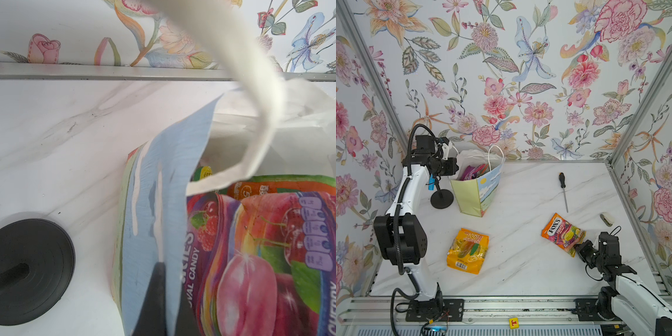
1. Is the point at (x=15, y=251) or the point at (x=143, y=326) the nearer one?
point at (x=143, y=326)
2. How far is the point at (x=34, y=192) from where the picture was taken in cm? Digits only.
28.0
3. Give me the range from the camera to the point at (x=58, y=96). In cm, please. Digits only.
32.2
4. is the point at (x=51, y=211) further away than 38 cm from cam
No.
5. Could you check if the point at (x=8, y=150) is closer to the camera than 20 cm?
No.
